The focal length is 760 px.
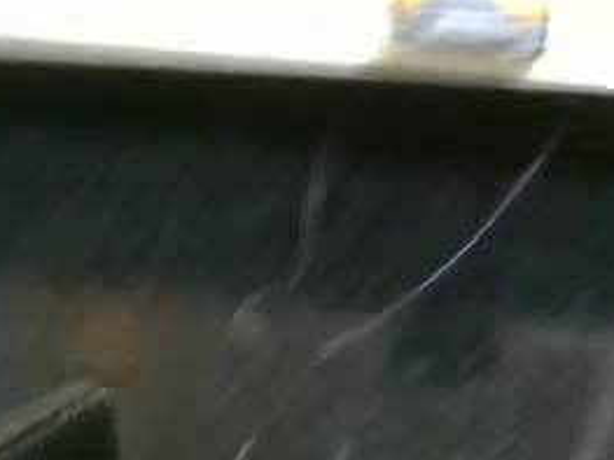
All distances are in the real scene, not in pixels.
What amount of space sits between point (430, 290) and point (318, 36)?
0.115 metres

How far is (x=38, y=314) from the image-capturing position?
334mm

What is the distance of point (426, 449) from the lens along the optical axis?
0.269 meters

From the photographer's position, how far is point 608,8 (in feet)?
0.971

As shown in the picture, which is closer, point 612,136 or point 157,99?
point 612,136

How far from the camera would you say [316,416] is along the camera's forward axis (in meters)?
0.284

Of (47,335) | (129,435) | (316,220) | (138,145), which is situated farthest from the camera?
(138,145)

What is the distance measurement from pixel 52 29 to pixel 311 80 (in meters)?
0.103

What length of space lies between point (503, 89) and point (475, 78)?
0.46 inches

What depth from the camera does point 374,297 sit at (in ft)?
1.057

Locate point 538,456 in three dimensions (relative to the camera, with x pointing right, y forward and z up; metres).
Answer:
(0.082, 0.261, -0.081)

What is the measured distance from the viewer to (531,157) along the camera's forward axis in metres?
0.379

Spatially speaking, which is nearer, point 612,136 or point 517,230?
point 517,230

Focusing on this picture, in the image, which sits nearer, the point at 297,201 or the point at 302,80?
the point at 302,80

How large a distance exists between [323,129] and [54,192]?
13.6 centimetres

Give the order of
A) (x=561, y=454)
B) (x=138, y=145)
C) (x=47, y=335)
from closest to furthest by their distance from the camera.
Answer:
1. (x=561, y=454)
2. (x=47, y=335)
3. (x=138, y=145)

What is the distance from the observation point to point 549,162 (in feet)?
1.234

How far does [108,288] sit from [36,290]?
0.030 m

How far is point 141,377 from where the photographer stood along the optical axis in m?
0.305

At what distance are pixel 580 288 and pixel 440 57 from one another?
12.0 cm

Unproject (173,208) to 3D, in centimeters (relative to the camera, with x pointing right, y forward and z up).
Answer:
(-6.0, 37.5, 1.0)

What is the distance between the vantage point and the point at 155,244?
35.9cm

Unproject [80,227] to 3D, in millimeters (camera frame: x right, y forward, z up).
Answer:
(-101, 371, 1)
